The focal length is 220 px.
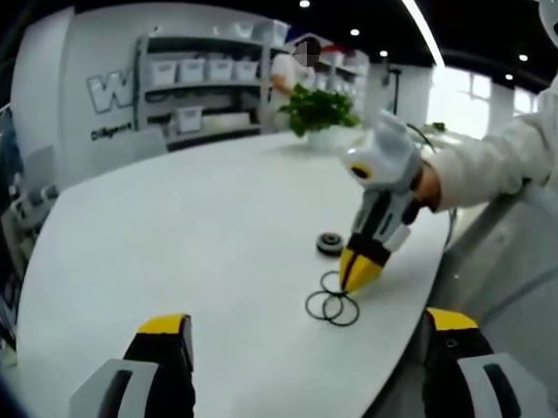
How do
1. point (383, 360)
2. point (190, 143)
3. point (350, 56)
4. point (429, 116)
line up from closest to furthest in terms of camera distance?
point (383, 360) < point (190, 143) < point (350, 56) < point (429, 116)

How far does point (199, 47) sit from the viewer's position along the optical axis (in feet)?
6.452

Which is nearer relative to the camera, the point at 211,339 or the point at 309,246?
the point at 211,339

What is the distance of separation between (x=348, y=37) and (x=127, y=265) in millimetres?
5244

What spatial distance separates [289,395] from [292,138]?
1.270m

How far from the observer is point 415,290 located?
23.6 centimetres

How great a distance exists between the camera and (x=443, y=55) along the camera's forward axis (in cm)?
288.5

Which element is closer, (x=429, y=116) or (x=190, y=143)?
(x=190, y=143)

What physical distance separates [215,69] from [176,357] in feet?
8.085

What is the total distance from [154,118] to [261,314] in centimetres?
272.0

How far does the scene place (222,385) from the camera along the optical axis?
146 mm

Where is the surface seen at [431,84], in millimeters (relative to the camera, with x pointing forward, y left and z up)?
(3553, -3406, 2958)

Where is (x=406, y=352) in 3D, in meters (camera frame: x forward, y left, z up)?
(0.175, -0.137, -0.161)

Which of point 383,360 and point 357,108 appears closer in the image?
point 383,360

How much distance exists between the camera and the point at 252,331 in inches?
8.00

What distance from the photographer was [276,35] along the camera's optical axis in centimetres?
216.9

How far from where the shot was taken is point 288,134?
1.458m

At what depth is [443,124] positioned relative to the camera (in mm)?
3013

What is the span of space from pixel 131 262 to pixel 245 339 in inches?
9.09

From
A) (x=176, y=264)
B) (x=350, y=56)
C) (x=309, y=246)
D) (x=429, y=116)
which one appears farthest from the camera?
(x=429, y=116)

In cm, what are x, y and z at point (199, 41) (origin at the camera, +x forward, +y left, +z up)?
(175.5, 91.5, 179.4)

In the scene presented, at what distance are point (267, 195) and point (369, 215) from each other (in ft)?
0.989

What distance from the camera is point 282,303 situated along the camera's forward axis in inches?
9.35
